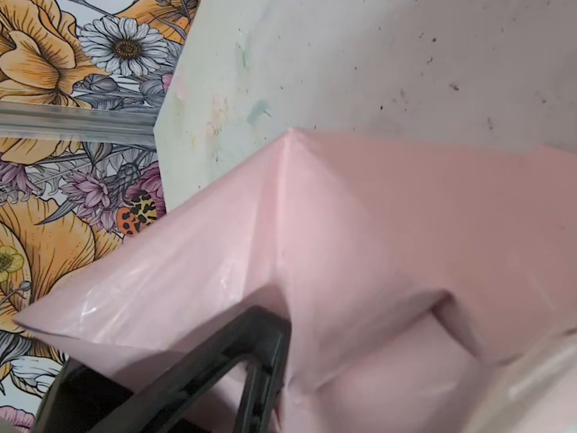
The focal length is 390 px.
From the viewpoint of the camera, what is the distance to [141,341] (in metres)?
0.126

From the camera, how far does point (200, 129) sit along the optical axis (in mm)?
575

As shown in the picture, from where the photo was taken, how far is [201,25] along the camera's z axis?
1.780 feet

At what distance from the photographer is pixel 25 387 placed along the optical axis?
0.646 metres

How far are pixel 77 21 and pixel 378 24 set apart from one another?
0.501m

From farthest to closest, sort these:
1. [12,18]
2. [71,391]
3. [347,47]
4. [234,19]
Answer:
1. [12,18]
2. [234,19]
3. [347,47]
4. [71,391]

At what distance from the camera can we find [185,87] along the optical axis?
0.618 meters

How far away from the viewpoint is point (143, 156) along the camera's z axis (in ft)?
2.774

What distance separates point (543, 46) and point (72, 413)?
0.234 meters

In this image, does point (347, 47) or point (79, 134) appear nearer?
point (347, 47)

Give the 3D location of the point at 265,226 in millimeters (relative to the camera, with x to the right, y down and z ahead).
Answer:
(-6, 4, 116)

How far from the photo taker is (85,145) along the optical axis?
805 millimetres

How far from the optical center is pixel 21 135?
0.760 metres

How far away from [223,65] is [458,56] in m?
0.338

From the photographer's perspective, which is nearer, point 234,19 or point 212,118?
point 234,19

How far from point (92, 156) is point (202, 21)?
385mm

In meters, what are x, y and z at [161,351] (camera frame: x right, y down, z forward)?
(-0.038, 0.040, 0.127)

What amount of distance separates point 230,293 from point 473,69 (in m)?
0.167

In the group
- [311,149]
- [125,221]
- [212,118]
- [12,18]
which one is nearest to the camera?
[311,149]

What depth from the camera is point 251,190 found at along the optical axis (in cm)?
11.7

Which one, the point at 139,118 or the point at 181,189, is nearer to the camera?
the point at 181,189

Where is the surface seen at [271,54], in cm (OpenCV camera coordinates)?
(-1.3, -14.2, 39.1)

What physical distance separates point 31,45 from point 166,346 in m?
0.656
